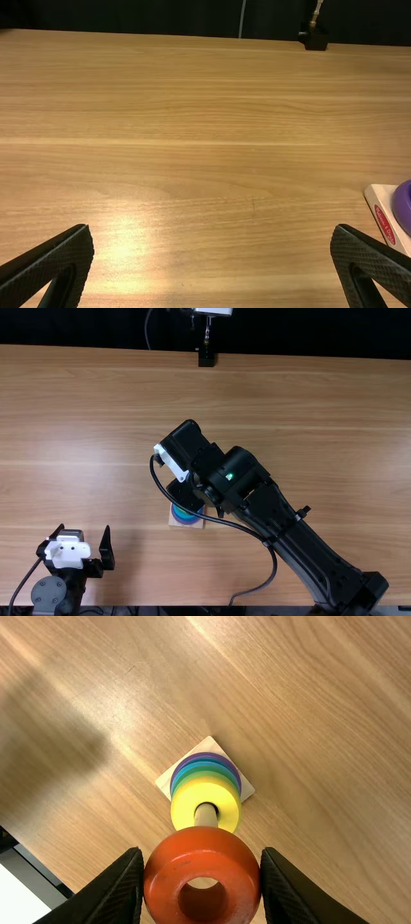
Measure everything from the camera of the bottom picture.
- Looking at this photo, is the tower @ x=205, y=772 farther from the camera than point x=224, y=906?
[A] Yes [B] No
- A
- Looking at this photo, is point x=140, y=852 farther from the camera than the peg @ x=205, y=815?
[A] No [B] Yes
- A
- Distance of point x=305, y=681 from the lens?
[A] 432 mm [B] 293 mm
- B
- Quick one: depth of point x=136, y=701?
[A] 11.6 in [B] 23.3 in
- A
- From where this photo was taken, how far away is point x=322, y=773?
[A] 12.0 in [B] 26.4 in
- A
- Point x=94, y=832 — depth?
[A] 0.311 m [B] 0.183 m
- A
